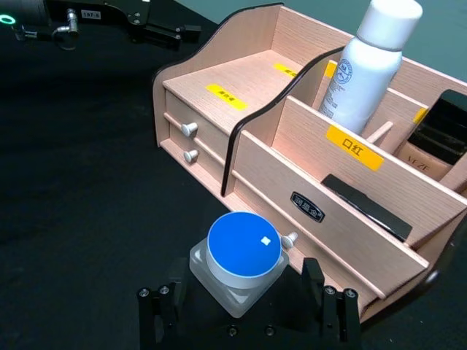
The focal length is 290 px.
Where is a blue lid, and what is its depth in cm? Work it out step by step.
Location: (244, 242)
Opposite edges: (207, 245), (280, 245)
Apparent span = 280 - 207 = 73 px
Actual span ≈ 5.2 cm
Distance from the camera = focal length × actual span / apparent span = 290 × 5.2 / 73 = 20.7 cm
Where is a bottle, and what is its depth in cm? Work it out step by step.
Location: (370, 61)
Opposite edges: (347, 45), (395, 72)
Apparent span = √((395 - 347)² + (72 - 45)²) = 55 px
Actual span ≈ 4.1 cm
Distance from the camera = focal length × actual span / apparent span = 290 × 4.1 / 55 = 21.6 cm
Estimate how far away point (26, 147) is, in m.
0.32
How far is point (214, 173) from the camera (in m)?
0.30
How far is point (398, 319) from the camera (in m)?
0.24
